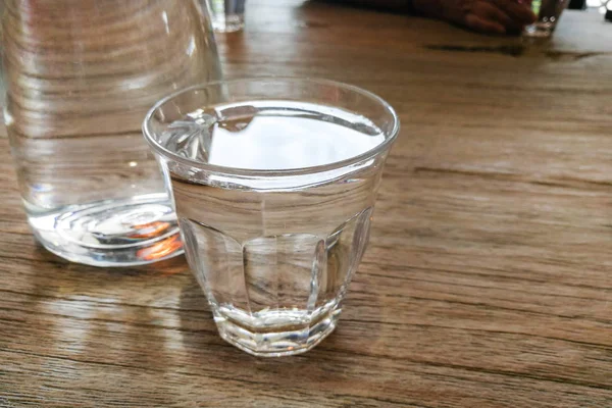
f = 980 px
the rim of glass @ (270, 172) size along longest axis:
8cm.
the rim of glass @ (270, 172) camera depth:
30cm.
